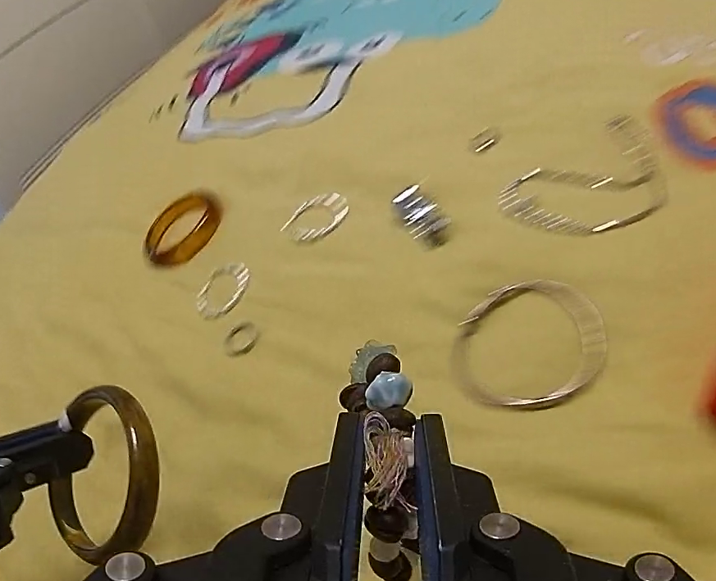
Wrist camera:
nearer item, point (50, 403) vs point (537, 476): point (537, 476)
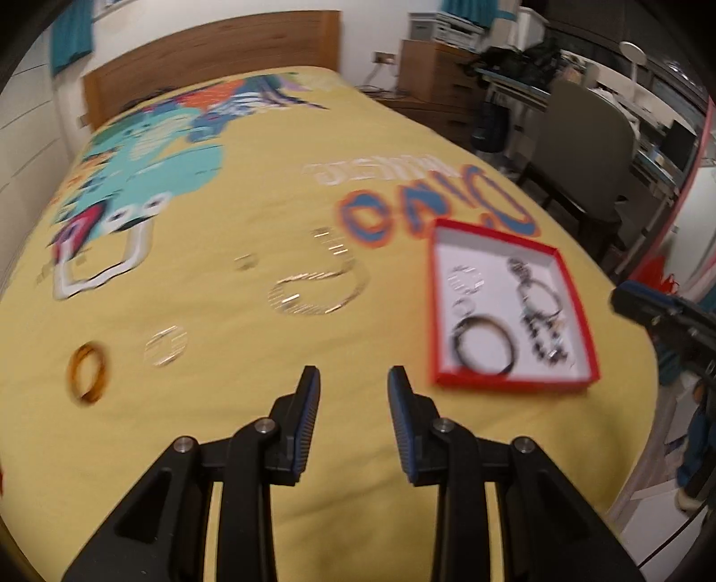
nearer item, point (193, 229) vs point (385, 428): point (385, 428)
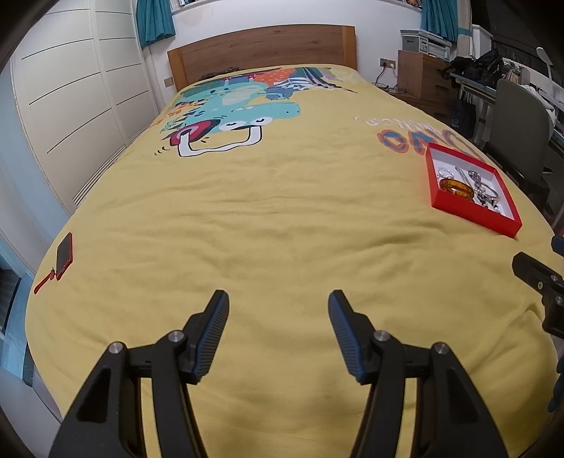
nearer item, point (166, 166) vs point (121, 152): point (166, 166)
